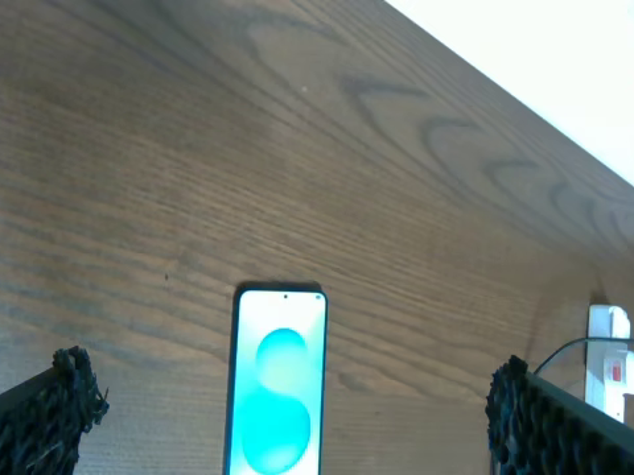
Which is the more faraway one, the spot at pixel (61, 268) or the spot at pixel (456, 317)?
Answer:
spot at pixel (456, 317)
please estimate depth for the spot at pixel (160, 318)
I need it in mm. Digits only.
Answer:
266
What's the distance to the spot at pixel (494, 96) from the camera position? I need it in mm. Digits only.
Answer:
493
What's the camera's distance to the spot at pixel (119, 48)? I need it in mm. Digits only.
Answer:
261
